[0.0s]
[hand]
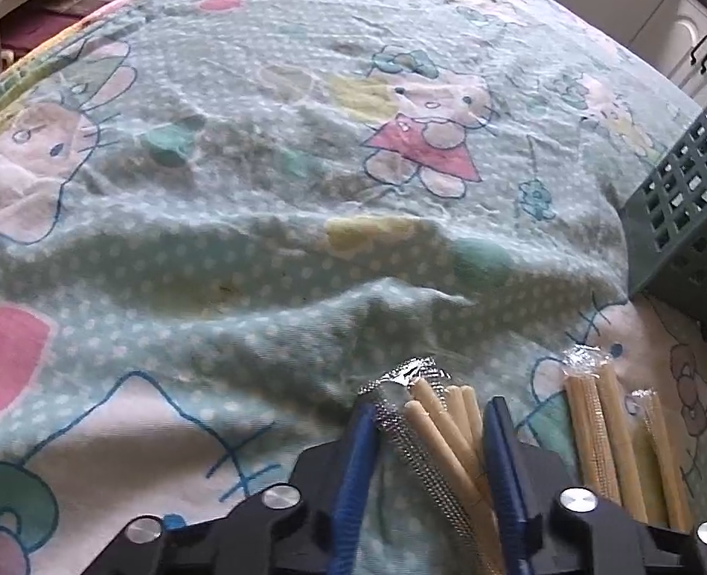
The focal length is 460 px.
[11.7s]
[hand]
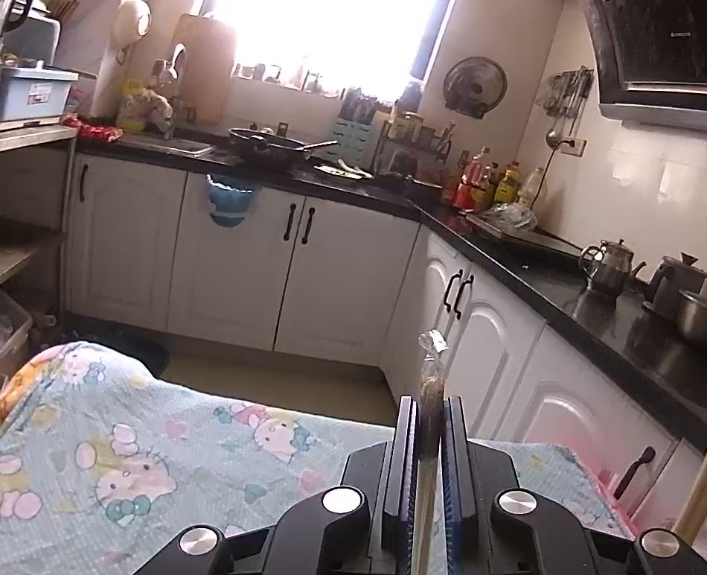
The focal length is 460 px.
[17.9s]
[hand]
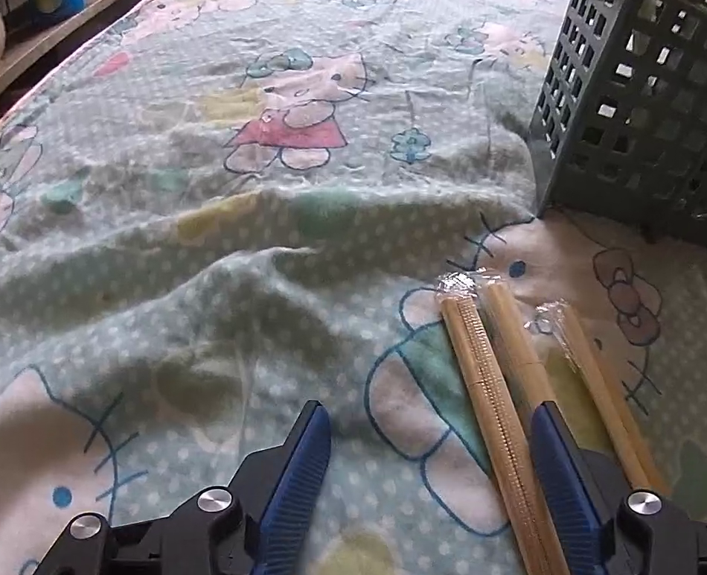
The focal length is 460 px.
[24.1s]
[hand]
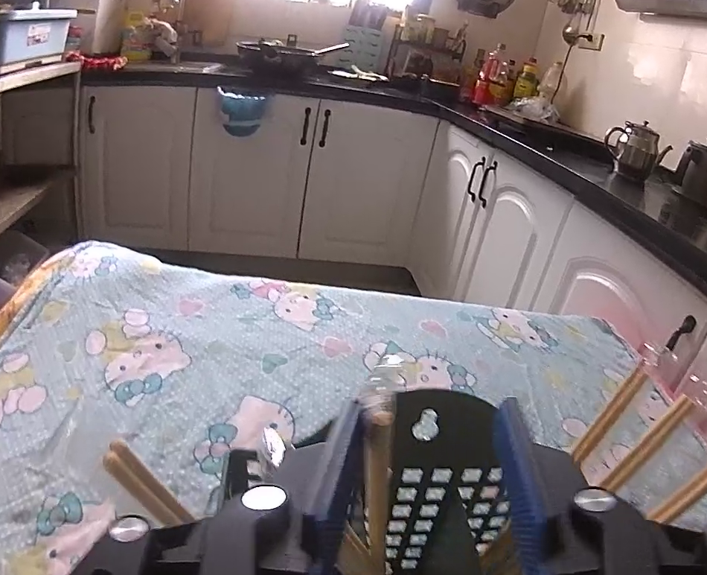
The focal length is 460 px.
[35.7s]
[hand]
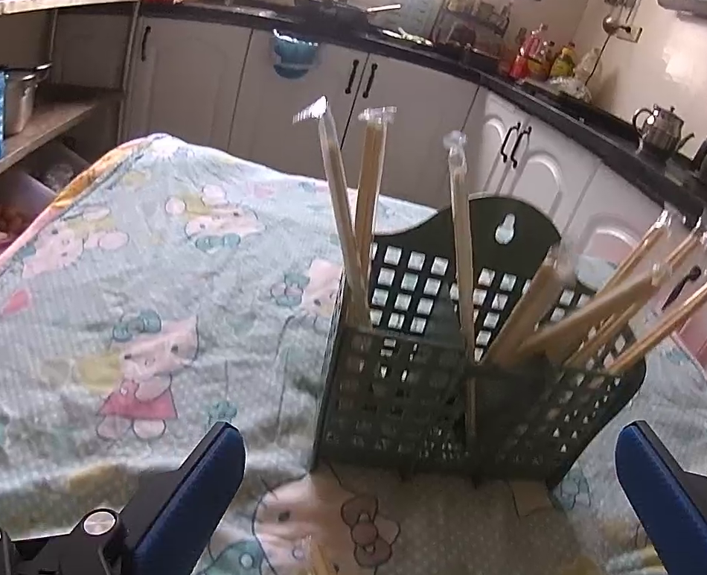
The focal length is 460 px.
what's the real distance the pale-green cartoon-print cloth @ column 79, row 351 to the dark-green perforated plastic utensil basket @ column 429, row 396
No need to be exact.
24 cm
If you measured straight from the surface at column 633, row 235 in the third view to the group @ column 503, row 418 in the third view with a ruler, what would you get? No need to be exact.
12 cm
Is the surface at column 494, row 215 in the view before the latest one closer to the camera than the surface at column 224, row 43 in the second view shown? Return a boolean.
true
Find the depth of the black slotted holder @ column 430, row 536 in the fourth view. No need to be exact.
22 cm
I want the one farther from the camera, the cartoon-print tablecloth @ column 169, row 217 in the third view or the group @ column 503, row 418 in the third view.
the cartoon-print tablecloth
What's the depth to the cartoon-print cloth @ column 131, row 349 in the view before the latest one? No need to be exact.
40 cm
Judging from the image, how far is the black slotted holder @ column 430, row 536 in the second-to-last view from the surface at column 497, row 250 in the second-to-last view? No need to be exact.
93 cm
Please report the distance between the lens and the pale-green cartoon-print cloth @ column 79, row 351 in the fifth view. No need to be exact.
28 cm
